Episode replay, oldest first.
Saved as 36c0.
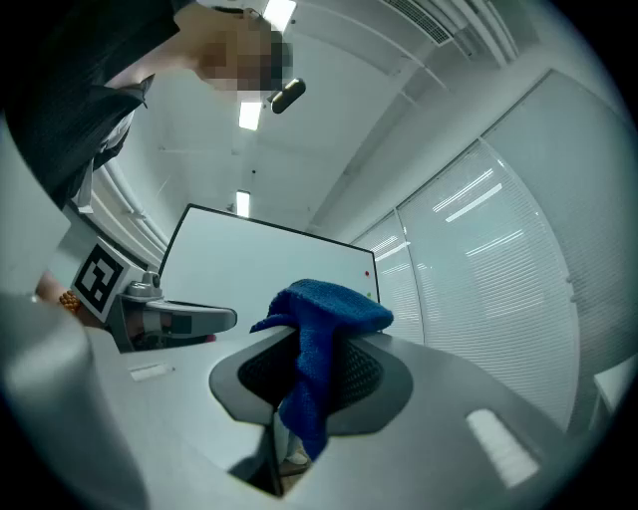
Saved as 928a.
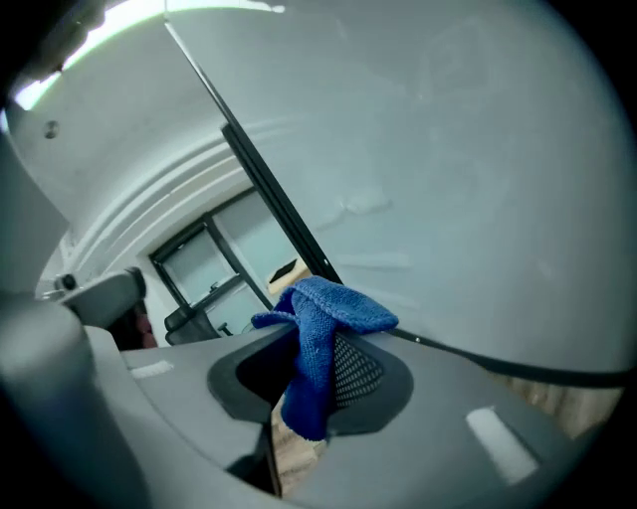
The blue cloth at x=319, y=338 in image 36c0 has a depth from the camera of 89 mm.
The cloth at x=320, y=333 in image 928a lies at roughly 86 mm from the camera.
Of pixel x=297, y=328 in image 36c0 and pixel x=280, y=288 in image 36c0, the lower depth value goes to pixel x=297, y=328 in image 36c0.
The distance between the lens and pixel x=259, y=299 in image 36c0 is 599 mm.
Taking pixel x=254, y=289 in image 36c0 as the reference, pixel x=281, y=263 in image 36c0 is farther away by 100 mm.
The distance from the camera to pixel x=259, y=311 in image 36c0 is 578 mm.
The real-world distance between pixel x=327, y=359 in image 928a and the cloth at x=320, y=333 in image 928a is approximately 20 mm.
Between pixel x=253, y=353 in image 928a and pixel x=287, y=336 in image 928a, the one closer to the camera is pixel x=253, y=353 in image 928a.
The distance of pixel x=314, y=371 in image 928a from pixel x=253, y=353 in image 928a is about 45 mm.
